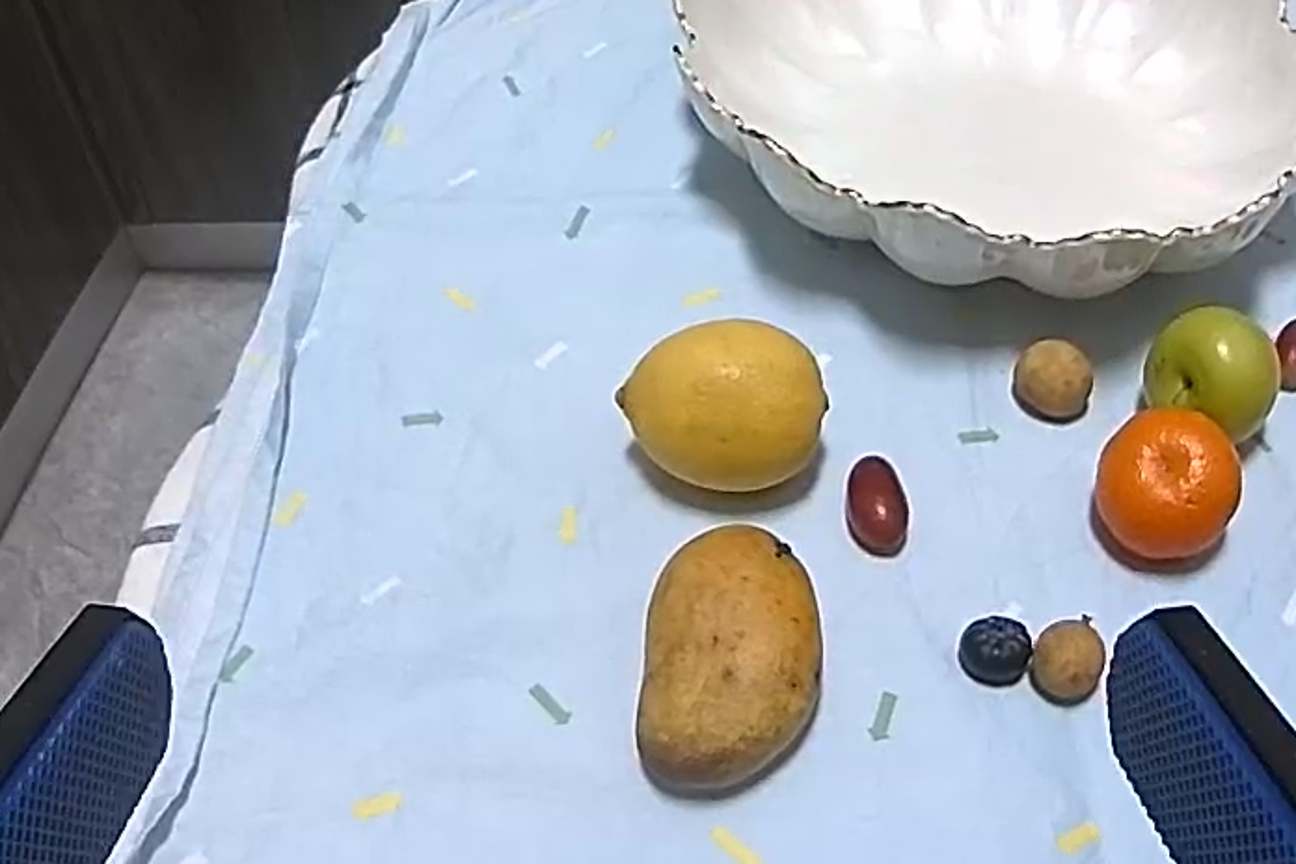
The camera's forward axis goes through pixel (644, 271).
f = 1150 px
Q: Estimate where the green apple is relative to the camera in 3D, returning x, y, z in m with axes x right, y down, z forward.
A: [0.184, 0.025, 0.334]
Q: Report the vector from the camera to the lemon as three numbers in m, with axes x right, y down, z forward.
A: [0.026, 0.033, 0.337]
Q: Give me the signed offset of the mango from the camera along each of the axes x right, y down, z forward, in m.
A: [0.023, 0.095, 0.286]
